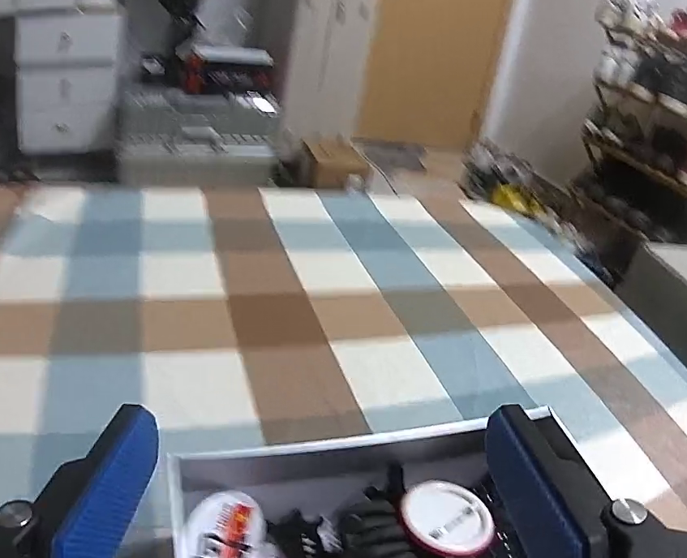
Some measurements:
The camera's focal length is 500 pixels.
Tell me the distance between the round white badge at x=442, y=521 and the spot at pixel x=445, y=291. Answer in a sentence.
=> That's roughly 0.9 ft.
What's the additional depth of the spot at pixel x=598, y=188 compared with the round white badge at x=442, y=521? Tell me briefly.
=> 4.7 ft farther.
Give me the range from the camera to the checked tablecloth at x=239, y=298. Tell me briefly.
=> 1.2 ft from the camera.
